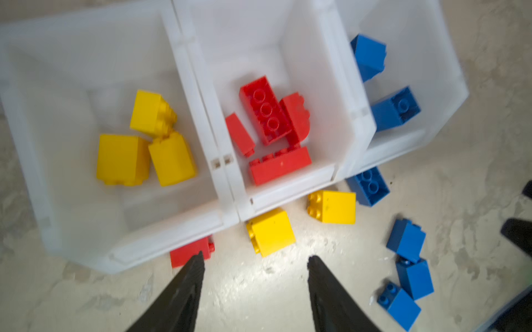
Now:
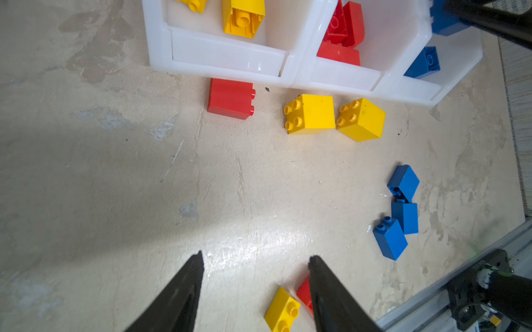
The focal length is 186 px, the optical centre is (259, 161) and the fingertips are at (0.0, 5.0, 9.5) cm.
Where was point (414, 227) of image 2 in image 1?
[427, 288]
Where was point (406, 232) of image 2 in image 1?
[417, 297]
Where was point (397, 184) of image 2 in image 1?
[396, 248]
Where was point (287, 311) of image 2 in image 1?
out of view
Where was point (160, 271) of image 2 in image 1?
out of view
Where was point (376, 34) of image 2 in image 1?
[322, 119]
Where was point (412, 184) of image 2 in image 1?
[416, 241]
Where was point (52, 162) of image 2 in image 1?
out of view
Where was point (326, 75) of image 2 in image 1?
[271, 198]
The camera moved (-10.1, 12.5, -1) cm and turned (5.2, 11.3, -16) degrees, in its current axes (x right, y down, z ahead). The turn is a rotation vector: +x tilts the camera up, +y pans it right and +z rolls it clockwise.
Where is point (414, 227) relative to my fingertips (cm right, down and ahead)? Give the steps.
Same point in image 1: (427, 288)
Lens distortion: small
Corrected for the turn = (427, 288) rotated by (-5.2, -11.3, 16) degrees = (340, 331)
Disparity in y = 331 - 227 = 104 px
Pixels from centre = 331 - 161 = 170 px
Depth = (focal length * move down - pixels from centre * move ahead) / disparity = (186 * 12.5 - 170 * (-1)) / 104 = (2325 - (-170)) / 104 = 2495 / 104 = 24.0 cm
Right of the camera: about 20.1 cm
Down from the camera: about 7.9 cm
Offset = (right, down, depth) - fingertips = (20.1, 7.9, 24.0) - (0.0, 5.0, 9.5) = (20.1, 2.9, 14.5) cm
If I closed now, would that point be between the fingertips? no
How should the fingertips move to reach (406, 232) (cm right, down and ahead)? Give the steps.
Same point in image 1: (417, 297)
Lens distortion: small
Corrected for the turn = (417, 297) rotated by (-5.2, -11.3, 16) degrees = (330, 339)
Disparity in y = 339 - 232 = 107 px
Pixels from centre = 339 - 161 = 178 px
Depth = (focal length * move down - pixels from centre * move ahead) / disparity = (186 * 12.5 - 178 * (-1)) / 107 = (2325 - (-178)) / 107 = 2503 / 107 = 23.4 cm
Right of the camera: about 18.6 cm
Down from the camera: about 8.4 cm
Offset = (right, down, depth) - fingertips = (18.6, 8.4, 23.4) - (0.0, 5.0, 9.5) = (18.6, 3.4, 13.9) cm
If I closed now, would that point be between the fingertips? no
